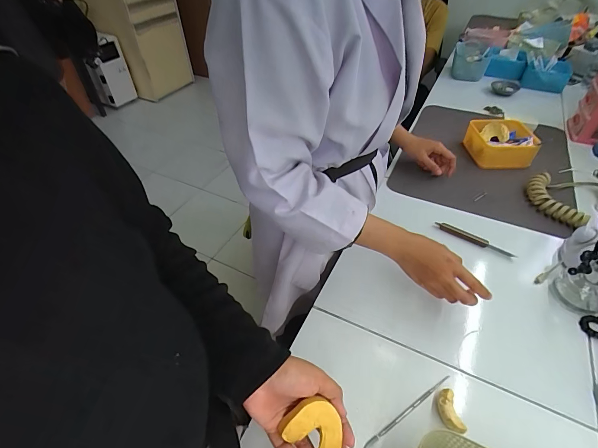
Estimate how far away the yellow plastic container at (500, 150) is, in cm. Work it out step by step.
Edges: (462, 143), (540, 143)
True size ≈ 19.2 cm
Size in the image = 540 - 462 = 78 px
Focal length ≈ 330 px
Distance = focal length · true size / size in the image = 330 · 19.2 / 78 = 81.2 cm
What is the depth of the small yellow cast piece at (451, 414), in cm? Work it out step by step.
Edges: (444, 388), (461, 434)
True size ≈ 6.2 cm
Size in the image = √((461 - 444)² + (434 - 388)²) = 49 px
Distance = focal length · true size / size in the image = 330 · 6.2 / 49 = 41.8 cm
